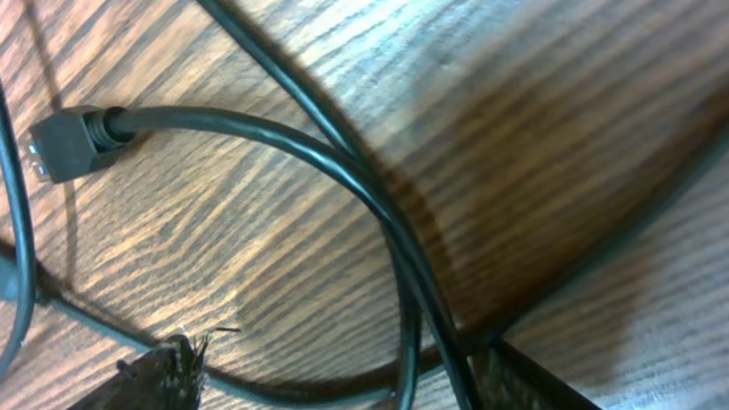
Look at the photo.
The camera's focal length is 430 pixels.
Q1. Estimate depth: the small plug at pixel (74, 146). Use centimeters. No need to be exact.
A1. The depth of the small plug at pixel (74, 146) is 10 centimetres.

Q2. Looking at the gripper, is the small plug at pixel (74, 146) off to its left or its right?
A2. Relative to the gripper, the small plug at pixel (74, 146) is on the left.

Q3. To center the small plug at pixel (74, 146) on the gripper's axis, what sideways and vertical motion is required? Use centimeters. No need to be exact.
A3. The in-plane displacement from the gripper axis to the small plug at pixel (74, 146) amounts to 7 centimetres left and 4 centimetres up.

